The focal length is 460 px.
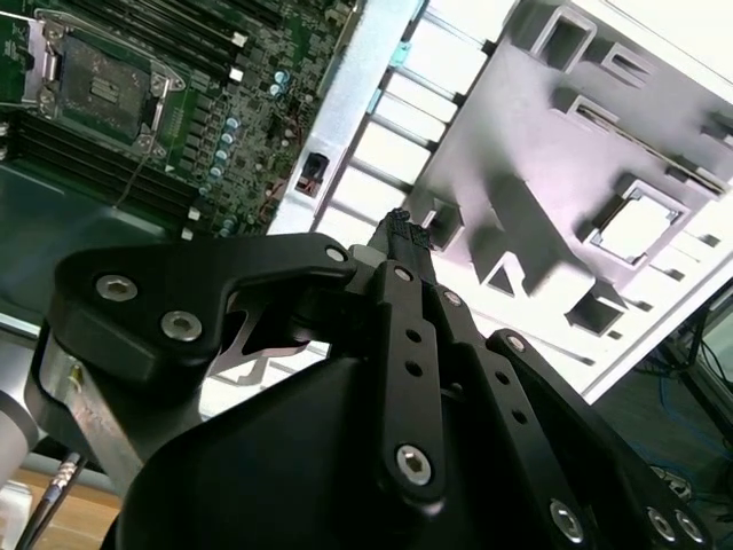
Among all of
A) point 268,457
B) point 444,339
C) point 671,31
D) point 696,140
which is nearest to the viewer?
point 268,457

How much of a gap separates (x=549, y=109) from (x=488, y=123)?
0.146ft

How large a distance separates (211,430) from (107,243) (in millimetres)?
327

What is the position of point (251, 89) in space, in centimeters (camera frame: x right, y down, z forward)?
(-8.0, -13.0, 32.1)

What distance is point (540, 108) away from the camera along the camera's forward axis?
1.097ft

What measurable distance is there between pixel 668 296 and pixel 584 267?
24.0cm

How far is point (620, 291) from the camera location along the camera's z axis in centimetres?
41.8

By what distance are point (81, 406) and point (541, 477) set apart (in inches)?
2.96

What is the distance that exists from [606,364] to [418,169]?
0.966 feet

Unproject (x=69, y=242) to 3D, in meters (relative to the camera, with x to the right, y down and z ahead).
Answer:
(-0.209, -0.022, 0.319)

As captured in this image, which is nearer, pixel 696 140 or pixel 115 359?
pixel 115 359

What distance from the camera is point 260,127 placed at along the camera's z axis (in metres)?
0.335

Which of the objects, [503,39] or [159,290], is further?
[503,39]

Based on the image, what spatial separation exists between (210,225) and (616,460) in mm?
347

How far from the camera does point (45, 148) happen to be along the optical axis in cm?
34.6

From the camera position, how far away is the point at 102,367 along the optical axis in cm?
7.1

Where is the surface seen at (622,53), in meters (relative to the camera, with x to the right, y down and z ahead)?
(0.168, -0.143, 0.292)

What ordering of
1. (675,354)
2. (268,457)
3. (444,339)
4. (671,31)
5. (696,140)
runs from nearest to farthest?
(268,457) < (444,339) < (671,31) < (696,140) < (675,354)

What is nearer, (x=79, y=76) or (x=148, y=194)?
(x=79, y=76)

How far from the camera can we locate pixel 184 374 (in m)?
0.070

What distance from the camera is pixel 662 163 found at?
1.152 feet

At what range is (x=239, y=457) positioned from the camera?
2.38 inches

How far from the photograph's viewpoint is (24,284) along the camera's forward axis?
0.269 m
